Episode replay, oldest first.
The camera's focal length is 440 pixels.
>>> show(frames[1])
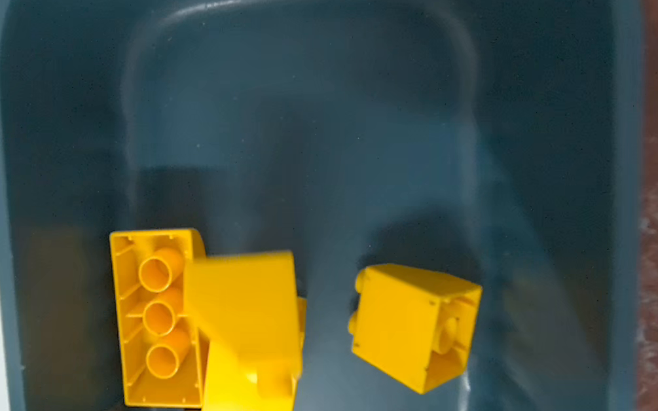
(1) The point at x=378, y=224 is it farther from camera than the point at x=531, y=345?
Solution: Yes.
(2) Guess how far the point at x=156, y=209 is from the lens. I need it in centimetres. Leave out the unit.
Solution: 17.4
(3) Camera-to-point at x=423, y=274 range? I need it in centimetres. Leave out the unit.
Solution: 17.4
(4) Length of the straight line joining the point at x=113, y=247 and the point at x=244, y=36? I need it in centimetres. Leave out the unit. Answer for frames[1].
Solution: 9.0
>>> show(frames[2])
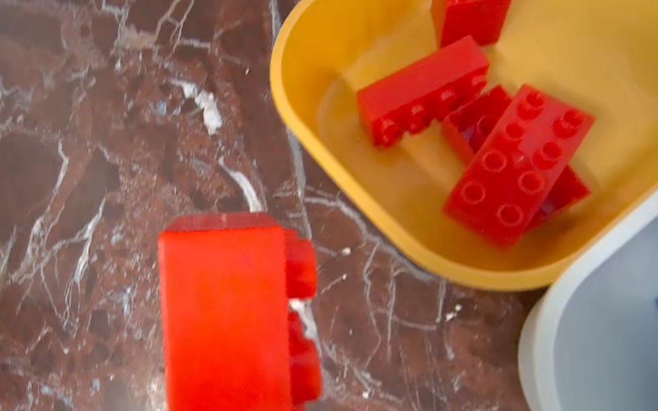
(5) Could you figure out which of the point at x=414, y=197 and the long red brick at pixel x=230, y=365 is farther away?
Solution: point at x=414, y=197
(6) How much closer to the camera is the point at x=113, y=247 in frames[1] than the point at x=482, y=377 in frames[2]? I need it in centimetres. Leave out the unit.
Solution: 7.9
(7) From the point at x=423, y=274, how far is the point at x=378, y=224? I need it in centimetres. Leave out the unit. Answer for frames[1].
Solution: 2.3
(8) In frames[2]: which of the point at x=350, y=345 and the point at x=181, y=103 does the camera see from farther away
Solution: point at x=181, y=103
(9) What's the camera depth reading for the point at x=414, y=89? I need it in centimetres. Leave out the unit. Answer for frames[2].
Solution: 23.8
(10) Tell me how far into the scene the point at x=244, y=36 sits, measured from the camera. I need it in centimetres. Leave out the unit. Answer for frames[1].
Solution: 16.5
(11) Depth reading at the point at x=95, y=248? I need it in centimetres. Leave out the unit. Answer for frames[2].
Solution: 27.0
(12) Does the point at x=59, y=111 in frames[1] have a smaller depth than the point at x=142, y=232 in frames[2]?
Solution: Yes.
